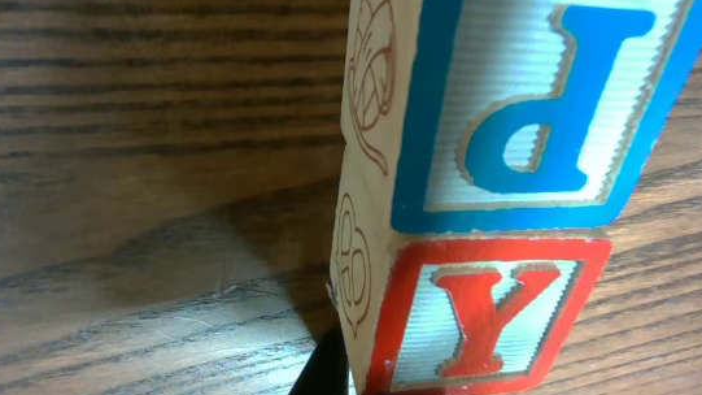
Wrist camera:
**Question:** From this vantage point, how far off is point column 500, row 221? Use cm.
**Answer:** 4.7 cm

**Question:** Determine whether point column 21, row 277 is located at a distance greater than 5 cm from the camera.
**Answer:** yes

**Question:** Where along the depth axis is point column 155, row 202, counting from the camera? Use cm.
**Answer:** 7.1 cm

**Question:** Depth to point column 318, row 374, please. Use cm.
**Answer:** 7.0 cm

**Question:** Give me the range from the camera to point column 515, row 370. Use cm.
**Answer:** 6.3 cm

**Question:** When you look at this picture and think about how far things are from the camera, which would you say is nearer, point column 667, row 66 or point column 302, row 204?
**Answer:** point column 667, row 66

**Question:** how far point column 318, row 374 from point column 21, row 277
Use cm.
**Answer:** 5.4 cm

